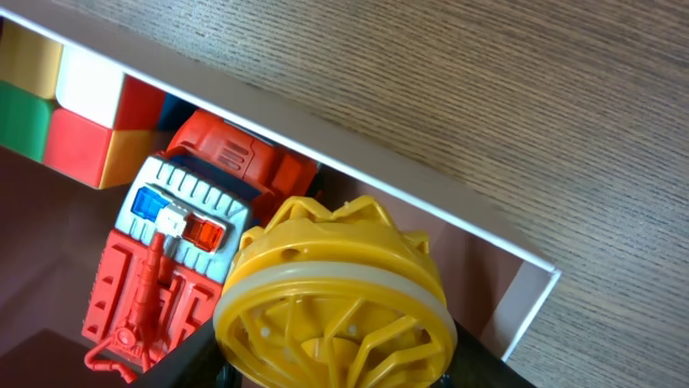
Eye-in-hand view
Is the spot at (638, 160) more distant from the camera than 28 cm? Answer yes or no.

No

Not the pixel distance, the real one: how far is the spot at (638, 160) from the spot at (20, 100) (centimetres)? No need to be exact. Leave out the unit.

24

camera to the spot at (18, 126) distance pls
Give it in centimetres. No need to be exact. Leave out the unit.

13

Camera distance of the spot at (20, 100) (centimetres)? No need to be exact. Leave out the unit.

12

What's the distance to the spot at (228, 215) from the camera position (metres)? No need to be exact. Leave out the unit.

0.11

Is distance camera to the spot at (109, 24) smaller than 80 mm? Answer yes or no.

No

